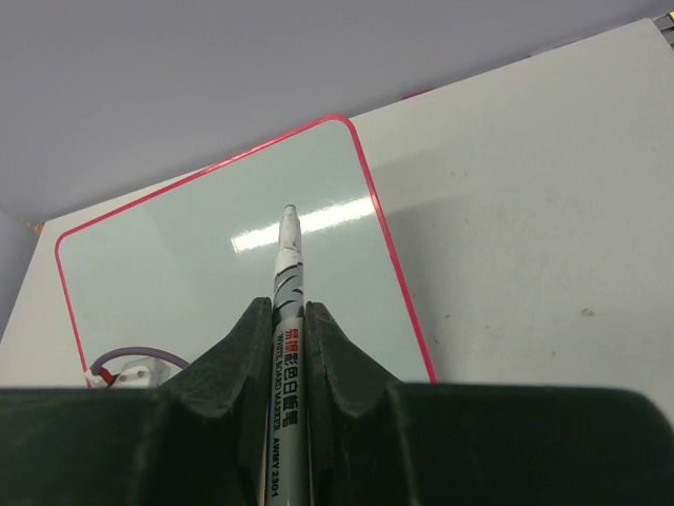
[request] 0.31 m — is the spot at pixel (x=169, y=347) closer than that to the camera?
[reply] No.
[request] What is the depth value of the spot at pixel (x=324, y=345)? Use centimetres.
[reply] 10.0 cm.
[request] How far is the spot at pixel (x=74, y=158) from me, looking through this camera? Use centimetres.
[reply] 79.1 cm.
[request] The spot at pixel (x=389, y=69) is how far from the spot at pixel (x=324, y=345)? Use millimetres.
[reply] 649 mm.
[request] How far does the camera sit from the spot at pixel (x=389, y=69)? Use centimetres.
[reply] 67.6 cm.
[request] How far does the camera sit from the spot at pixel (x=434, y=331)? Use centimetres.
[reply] 50.8 cm.
